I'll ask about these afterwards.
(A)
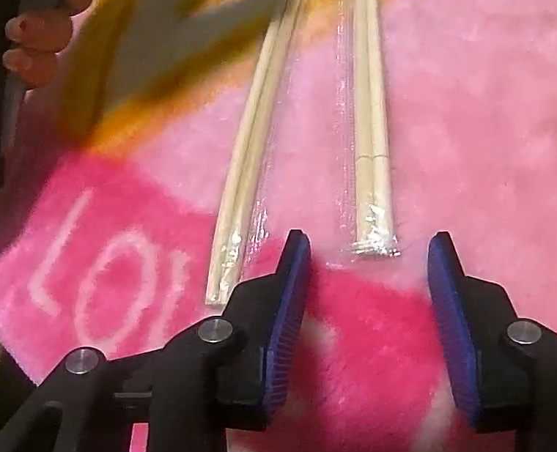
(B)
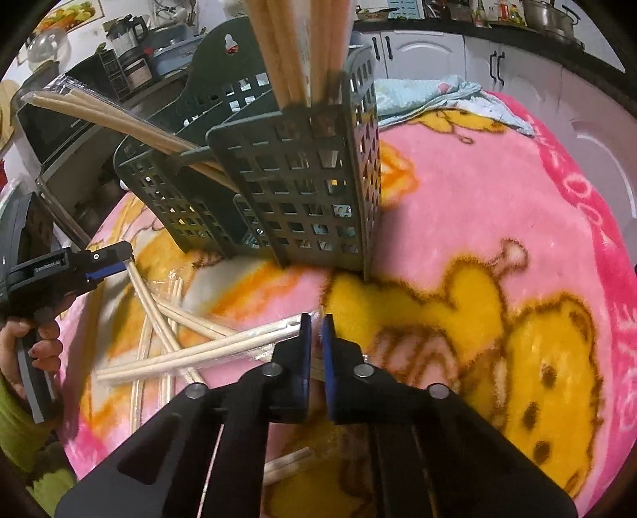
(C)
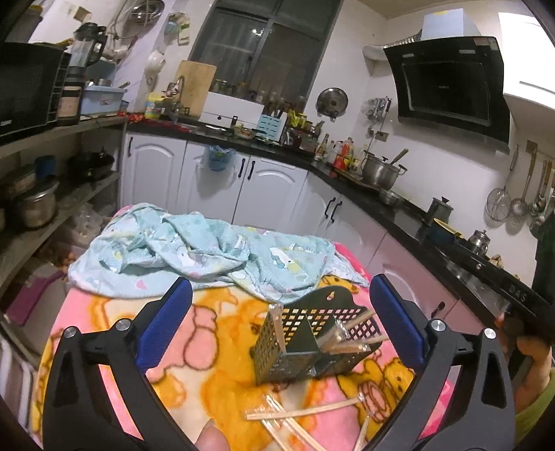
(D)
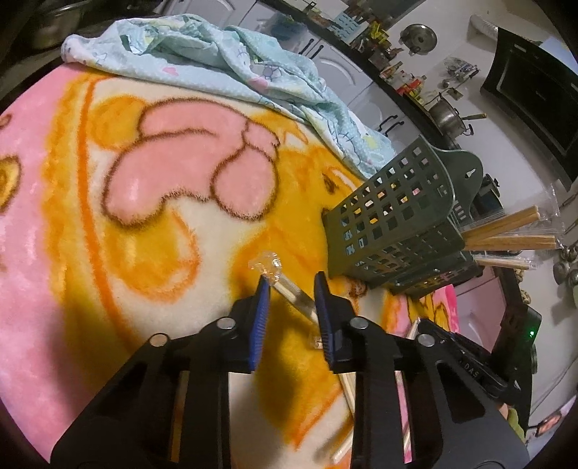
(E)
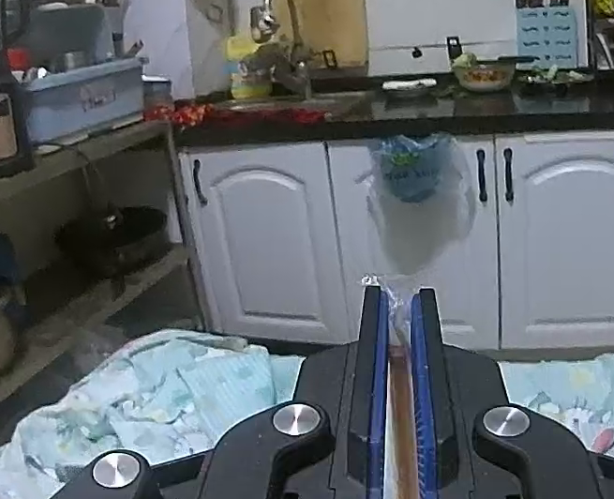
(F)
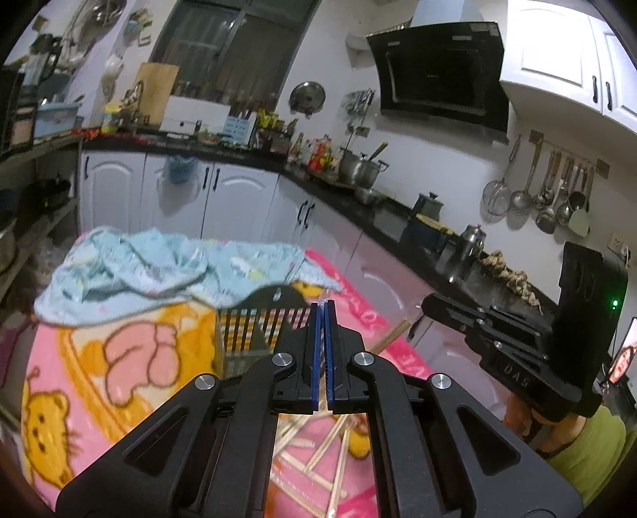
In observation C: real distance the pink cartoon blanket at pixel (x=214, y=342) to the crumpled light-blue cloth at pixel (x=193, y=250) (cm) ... 21.3
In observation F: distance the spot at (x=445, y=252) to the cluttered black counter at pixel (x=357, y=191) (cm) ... 46.2
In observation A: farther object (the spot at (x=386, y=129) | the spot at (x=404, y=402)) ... spot at (x=386, y=129)
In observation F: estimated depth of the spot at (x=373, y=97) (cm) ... 157.2
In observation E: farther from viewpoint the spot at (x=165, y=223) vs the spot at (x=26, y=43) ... spot at (x=165, y=223)
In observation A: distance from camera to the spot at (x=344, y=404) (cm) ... 11.3
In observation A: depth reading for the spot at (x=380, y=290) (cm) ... 12.2
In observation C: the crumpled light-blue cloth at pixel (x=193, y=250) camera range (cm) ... 45.7
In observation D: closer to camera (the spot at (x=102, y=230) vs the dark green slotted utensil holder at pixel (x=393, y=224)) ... spot at (x=102, y=230)
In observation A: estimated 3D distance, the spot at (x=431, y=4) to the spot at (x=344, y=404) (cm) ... 15.2
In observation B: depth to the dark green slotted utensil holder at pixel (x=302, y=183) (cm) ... 10.7
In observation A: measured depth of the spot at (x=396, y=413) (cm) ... 10.8
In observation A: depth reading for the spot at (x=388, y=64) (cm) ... 15.3
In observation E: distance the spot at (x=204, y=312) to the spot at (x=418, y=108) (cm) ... 84.5
